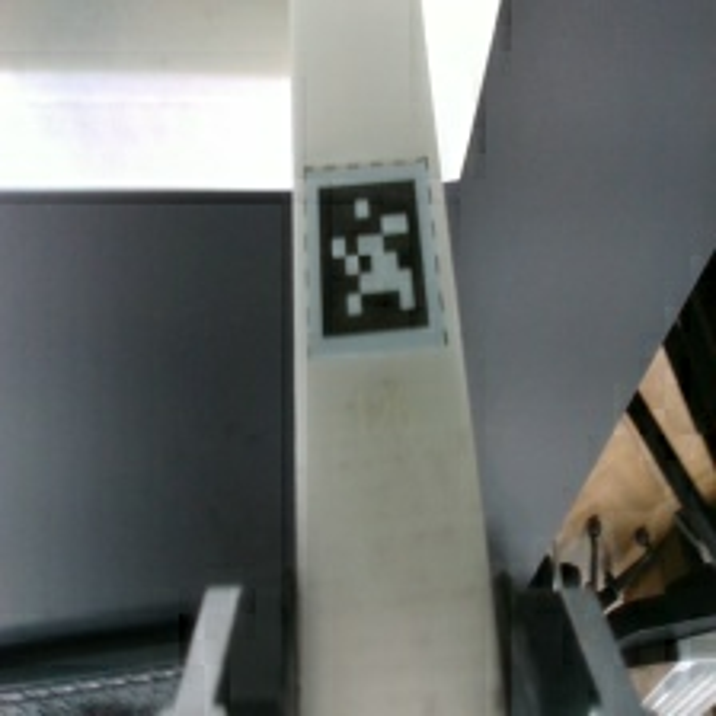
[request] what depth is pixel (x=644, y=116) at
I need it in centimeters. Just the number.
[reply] 22.3
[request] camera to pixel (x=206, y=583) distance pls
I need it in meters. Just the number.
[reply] 0.419
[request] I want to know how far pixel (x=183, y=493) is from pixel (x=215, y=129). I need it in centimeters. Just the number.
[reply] 21.5
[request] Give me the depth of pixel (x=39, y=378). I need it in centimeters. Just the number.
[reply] 26.4
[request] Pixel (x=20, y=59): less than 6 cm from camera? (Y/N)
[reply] N
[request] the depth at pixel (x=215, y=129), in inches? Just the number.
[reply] 6.4
